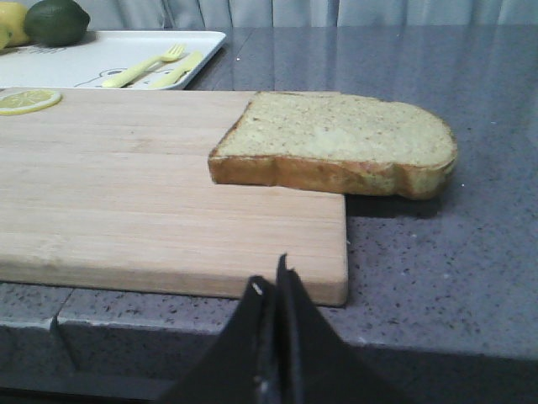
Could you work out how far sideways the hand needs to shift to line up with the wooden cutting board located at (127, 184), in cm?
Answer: 8.8 centimeters to the left.
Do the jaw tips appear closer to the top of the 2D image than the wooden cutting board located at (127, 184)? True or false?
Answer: False.
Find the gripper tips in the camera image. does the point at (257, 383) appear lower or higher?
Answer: Lower.
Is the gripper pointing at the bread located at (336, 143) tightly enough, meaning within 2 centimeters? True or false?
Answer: False.
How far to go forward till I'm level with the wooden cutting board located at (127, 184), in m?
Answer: Approx. 0.139 meters.
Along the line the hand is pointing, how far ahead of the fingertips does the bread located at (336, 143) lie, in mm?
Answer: Approx. 150 millimeters.
